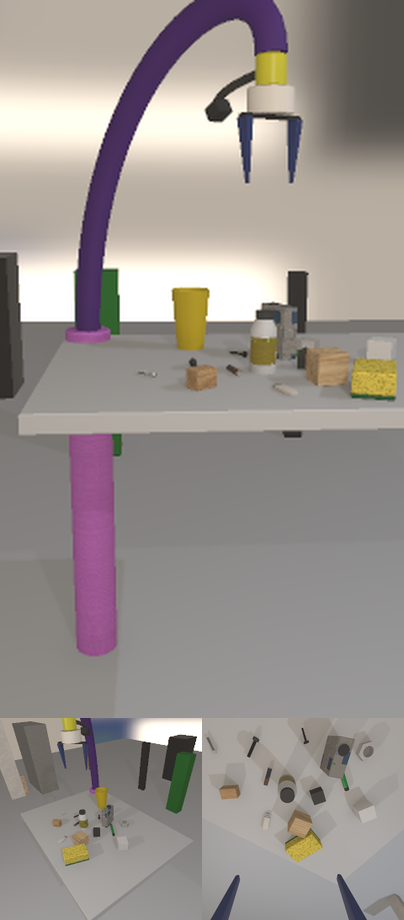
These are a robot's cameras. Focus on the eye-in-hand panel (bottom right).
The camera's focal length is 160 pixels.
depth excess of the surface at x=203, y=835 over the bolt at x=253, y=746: 889mm.
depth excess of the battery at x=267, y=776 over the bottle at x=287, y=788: 70mm.
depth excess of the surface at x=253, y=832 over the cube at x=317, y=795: 68mm.
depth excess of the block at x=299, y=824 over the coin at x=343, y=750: 118mm.
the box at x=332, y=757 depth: 308mm.
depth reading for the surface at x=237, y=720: 333mm.
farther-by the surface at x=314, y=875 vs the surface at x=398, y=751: 1172mm.
